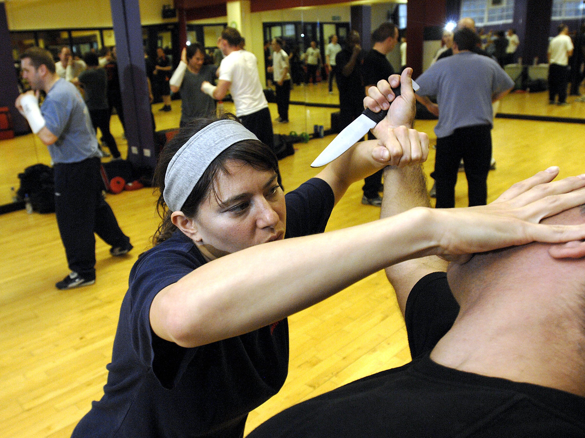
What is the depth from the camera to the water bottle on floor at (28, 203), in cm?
543.8
